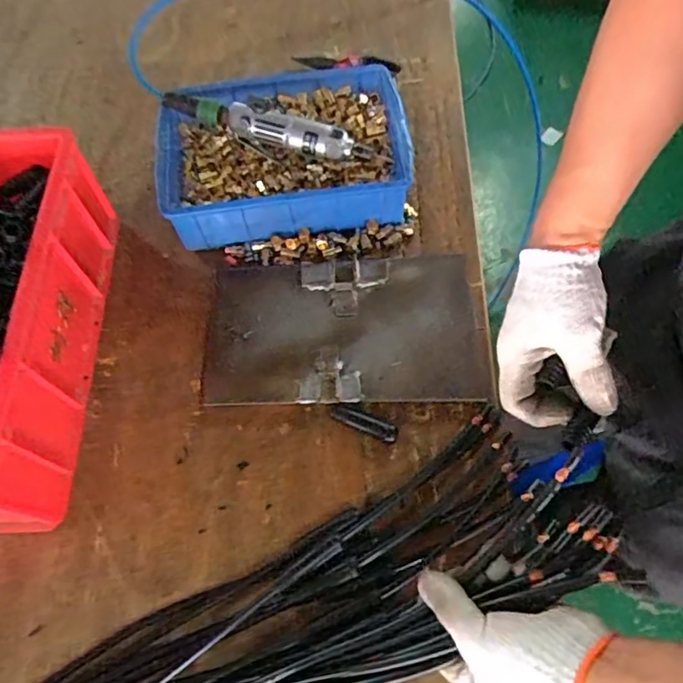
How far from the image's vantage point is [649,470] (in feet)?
1.729

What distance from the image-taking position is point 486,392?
23.47 inches

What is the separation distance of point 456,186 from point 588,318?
365 mm

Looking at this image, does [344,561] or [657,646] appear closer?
[657,646]

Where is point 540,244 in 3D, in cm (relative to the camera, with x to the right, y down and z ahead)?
(15.4, -7.5, 43.6)

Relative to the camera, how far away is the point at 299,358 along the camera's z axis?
2.015 feet

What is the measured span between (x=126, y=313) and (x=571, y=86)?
1.839 m

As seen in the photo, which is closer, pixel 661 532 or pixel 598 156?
pixel 598 156

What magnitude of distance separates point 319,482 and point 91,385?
0.277m

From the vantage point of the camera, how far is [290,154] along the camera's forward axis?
695mm

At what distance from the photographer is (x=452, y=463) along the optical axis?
1.865 ft

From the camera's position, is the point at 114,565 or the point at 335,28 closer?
the point at 114,565

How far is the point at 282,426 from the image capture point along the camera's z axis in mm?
595

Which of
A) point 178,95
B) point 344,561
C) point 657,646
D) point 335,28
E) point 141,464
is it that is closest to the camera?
point 657,646

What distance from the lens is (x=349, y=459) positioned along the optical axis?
1.903 ft

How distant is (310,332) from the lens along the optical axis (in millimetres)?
627

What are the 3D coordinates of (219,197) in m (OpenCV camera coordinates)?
(-0.150, -0.178, 0.694)

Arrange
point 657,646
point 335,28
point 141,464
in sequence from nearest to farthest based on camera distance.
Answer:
point 657,646
point 141,464
point 335,28

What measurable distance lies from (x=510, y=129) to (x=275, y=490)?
5.334 ft

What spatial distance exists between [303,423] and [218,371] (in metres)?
0.108

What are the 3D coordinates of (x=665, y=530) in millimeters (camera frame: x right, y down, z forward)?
(309, 180, 537)

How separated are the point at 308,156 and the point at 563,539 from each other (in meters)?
0.499

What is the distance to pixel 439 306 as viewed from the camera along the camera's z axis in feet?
2.121
